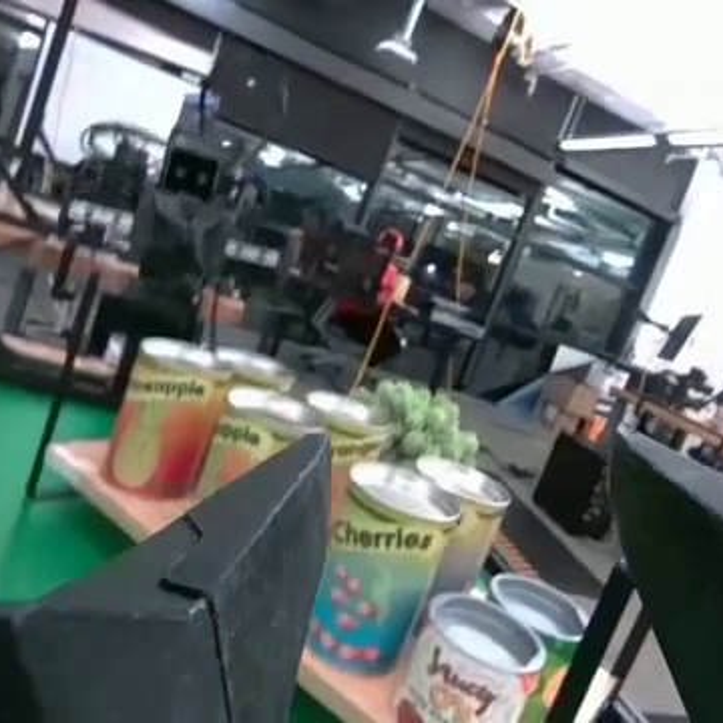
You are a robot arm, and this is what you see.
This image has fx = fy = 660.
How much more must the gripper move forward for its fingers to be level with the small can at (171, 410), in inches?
around 12.1 in

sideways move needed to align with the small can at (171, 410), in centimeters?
left 18.1 cm

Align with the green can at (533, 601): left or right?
right

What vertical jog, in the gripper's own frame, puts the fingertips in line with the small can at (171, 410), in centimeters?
down 13.3 cm

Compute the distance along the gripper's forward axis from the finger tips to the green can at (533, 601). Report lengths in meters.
around 0.218 m

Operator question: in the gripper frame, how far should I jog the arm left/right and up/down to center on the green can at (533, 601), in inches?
right 2.1 in, down 8.5 in

